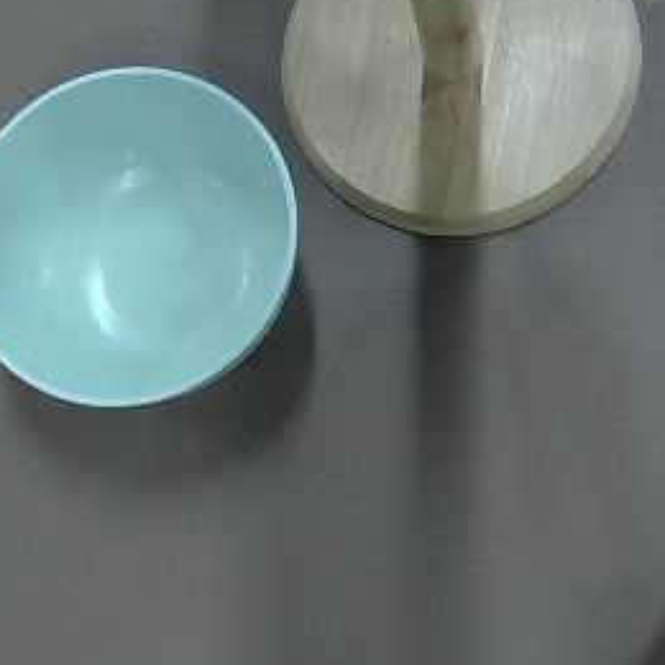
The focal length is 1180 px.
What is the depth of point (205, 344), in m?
0.486
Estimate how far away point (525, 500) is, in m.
0.473
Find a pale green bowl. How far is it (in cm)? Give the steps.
Location: (126, 208)
Opposite edges: (125, 70), (125, 405)
Span in the image = 405 − 70 = 335 px
Physical span ≈ 13.2 cm
Depth = focal length × physical span ÷ span in the image = 1180 × 13.2 ÷ 335 = 46.5 cm
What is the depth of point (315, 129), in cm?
49.7
